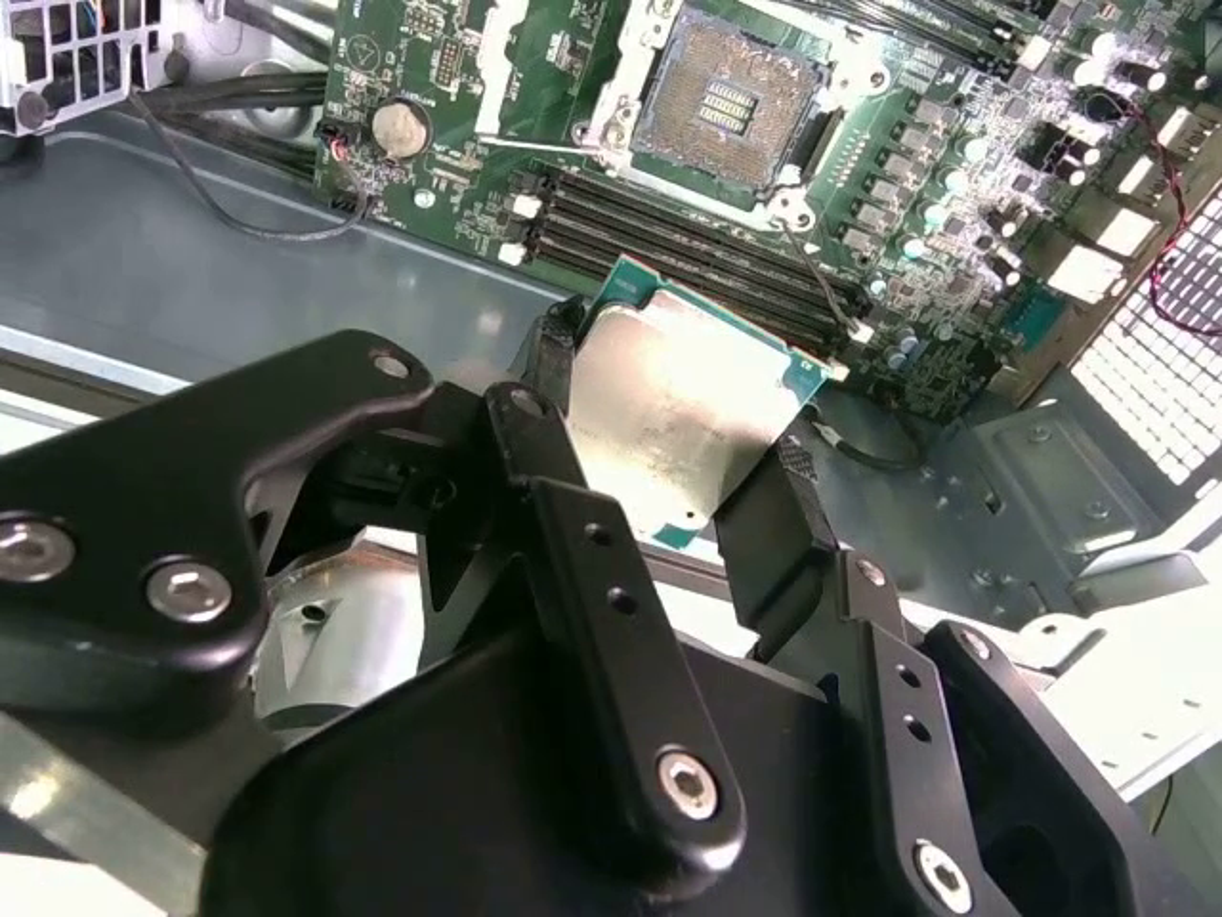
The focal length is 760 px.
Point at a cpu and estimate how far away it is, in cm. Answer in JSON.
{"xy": [678, 430], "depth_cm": 15.2}
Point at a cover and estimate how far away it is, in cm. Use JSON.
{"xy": [581, 79], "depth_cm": 27.8}
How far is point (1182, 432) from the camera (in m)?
0.244
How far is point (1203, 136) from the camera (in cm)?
26.6
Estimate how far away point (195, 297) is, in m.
0.227
